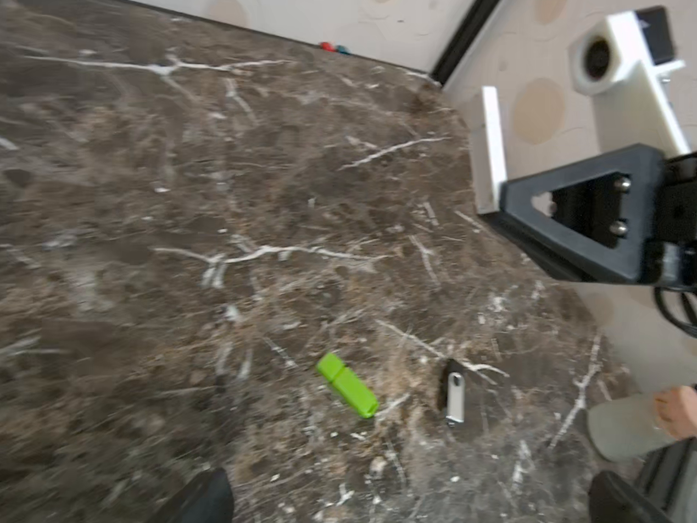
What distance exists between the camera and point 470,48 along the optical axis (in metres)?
0.735

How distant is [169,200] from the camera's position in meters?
0.346

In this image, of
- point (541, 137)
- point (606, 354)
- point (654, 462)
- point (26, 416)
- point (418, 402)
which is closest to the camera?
point (26, 416)

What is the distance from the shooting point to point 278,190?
0.405 metres

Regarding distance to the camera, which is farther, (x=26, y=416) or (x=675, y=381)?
(x=675, y=381)

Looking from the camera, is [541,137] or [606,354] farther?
[541,137]

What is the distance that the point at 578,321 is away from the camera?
1.708 ft

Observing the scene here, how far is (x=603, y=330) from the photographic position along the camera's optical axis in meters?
0.538

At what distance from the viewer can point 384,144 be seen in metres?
0.539

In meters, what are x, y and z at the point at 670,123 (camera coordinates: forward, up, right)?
(0.178, 0.071, 0.175)

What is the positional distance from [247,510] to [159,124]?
0.326 metres

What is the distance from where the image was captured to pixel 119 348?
271mm

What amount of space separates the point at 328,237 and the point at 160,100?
0.665 feet

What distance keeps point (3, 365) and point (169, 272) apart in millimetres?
103

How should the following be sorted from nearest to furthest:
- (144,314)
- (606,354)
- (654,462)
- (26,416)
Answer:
(26,416), (144,314), (654,462), (606,354)

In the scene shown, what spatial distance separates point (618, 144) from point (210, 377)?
0.308 meters

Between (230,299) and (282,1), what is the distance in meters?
0.449

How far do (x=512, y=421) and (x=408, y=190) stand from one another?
0.302 meters

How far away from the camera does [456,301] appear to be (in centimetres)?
42.9

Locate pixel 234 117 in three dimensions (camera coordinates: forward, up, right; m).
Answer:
(0.435, 0.146, -0.119)

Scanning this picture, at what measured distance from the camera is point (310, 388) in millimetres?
304

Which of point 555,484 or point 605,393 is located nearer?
point 555,484

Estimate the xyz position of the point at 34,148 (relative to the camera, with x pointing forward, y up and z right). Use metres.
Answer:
(0.325, 0.079, -0.233)
